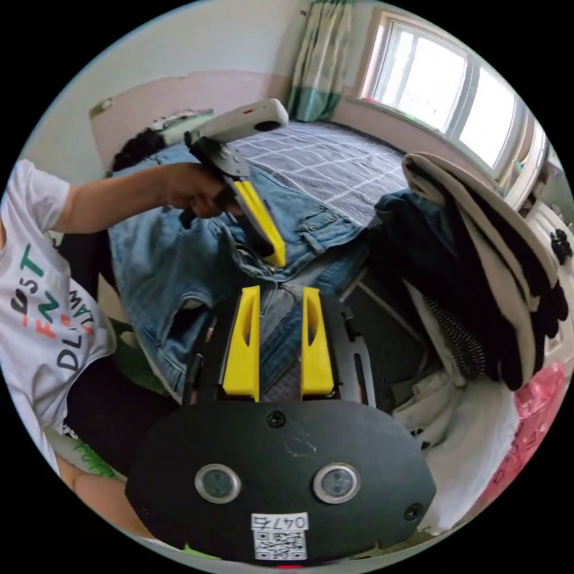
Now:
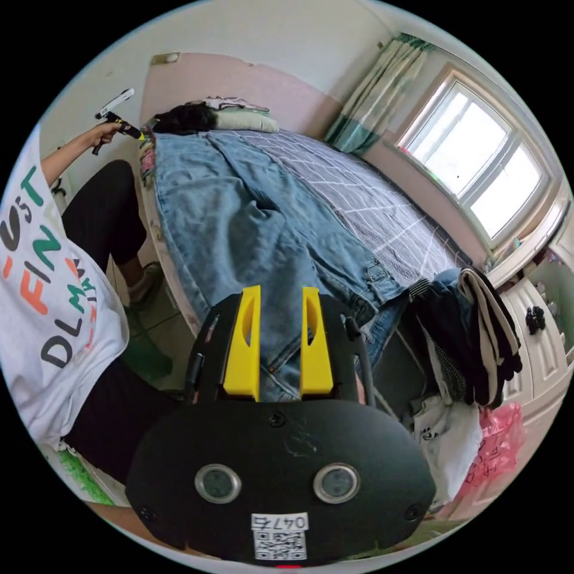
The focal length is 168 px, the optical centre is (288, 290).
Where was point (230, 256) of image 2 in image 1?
[146, 253]
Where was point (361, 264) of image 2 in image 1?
[297, 216]
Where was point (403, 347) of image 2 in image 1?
[376, 305]
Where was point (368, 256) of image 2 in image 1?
[309, 206]
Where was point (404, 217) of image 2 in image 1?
[384, 163]
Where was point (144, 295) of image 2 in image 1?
hidden
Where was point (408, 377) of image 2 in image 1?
[388, 348]
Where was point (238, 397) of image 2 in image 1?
on the gripper
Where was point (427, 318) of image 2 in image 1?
[393, 256]
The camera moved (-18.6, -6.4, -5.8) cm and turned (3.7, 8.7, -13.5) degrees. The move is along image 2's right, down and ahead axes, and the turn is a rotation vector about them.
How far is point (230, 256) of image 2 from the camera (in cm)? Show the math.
In image 1: (146, 253)
Lens distortion: too large to triangulate
Depth ≈ 27.2 cm
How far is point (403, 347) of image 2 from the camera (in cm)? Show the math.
In image 1: (376, 305)
Lens distortion: too large to triangulate
Depth ≈ 34.0 cm
